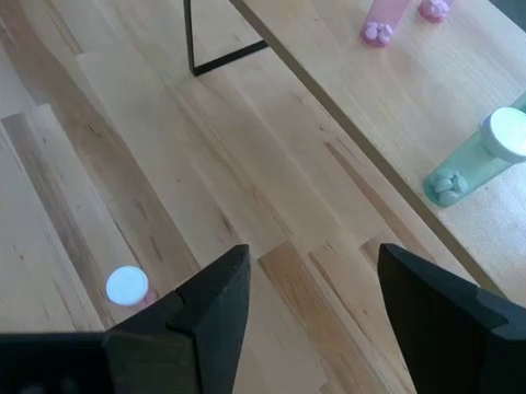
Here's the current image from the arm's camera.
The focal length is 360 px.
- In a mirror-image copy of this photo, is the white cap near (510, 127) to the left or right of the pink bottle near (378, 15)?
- Left
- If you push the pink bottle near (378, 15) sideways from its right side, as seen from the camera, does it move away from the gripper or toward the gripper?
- Toward the gripper
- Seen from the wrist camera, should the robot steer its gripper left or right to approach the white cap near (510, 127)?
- Right
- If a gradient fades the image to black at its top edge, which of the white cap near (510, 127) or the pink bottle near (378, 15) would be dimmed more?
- The pink bottle
